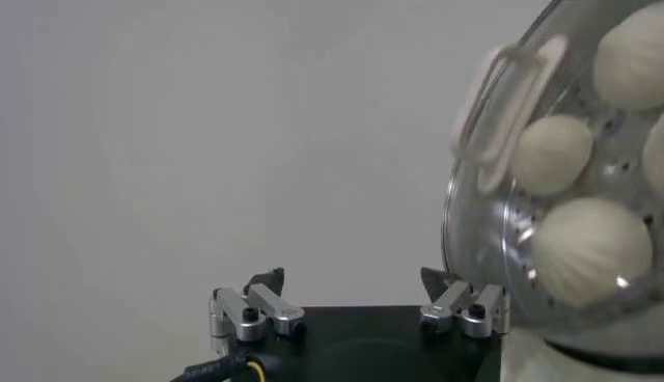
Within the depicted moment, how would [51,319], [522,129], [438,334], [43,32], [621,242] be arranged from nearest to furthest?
[438,334]
[621,242]
[522,129]
[43,32]
[51,319]

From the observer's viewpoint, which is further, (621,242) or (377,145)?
(377,145)

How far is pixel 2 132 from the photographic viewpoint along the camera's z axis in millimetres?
543

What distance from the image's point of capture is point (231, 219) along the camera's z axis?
0.566 m

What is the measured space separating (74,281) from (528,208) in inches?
27.44

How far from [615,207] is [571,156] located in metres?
0.074

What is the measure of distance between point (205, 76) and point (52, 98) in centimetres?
24.9

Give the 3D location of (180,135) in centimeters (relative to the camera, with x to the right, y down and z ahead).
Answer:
(-25.1, -9.5, 55.0)

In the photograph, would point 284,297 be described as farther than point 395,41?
Yes

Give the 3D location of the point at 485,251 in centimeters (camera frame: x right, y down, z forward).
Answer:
(15.1, 5.8, 34.3)

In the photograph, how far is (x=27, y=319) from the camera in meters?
0.585

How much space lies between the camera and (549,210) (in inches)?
12.48

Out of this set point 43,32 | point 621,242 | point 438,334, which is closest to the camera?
point 438,334

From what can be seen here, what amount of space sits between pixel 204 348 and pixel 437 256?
0.434 m

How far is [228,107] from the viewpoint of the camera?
0.545m

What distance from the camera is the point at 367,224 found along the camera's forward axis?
0.572 meters

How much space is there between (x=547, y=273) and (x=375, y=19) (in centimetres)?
44.6

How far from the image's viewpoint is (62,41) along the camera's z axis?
531 mm

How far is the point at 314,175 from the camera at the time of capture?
0.560 metres

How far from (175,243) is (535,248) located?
1.724 feet

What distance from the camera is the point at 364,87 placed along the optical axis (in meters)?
0.542

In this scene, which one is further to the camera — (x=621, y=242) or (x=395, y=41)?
(x=395, y=41)

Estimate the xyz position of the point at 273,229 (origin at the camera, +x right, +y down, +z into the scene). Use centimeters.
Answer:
(-10.3, 5.9, 57.0)
